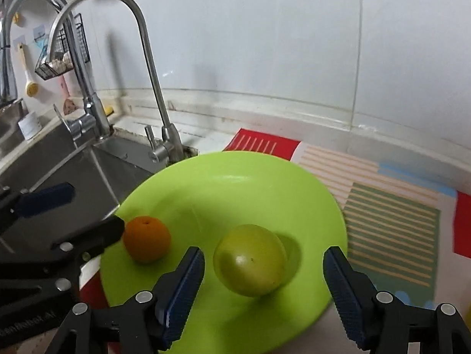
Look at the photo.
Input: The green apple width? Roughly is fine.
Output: 0.05 m
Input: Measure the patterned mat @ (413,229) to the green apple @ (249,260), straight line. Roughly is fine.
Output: 0.17 m
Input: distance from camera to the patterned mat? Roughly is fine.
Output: 0.20 m
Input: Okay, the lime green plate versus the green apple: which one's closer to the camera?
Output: the green apple
